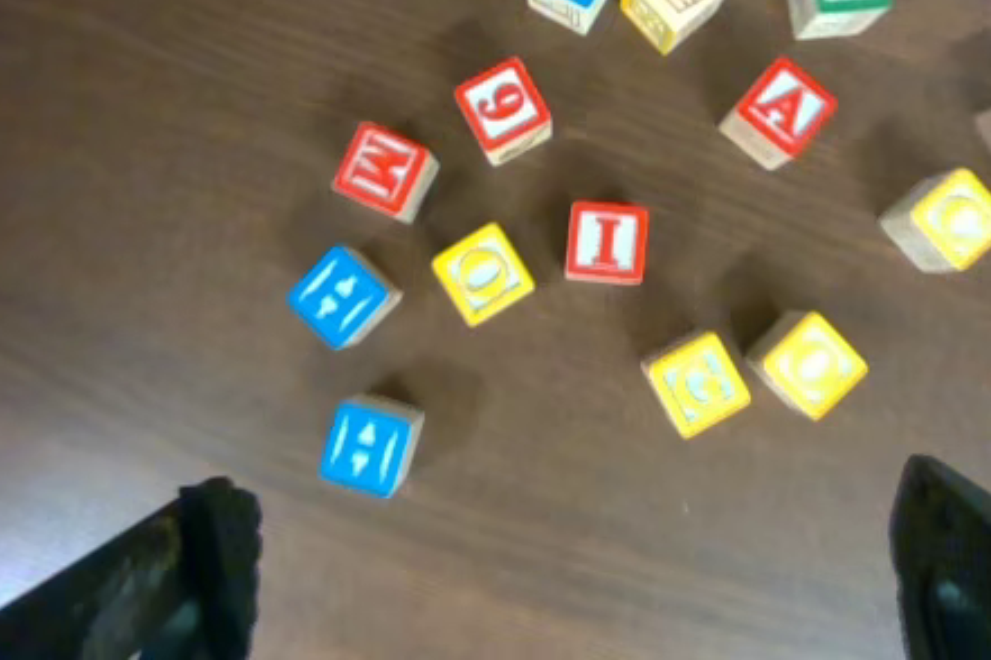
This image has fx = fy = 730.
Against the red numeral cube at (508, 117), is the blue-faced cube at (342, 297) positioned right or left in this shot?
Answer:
left
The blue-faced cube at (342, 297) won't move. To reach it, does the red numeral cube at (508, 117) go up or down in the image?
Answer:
down
